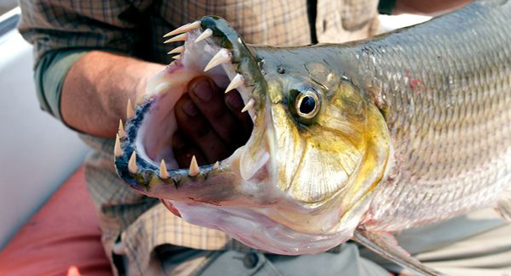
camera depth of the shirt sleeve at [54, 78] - 102.8 cm.
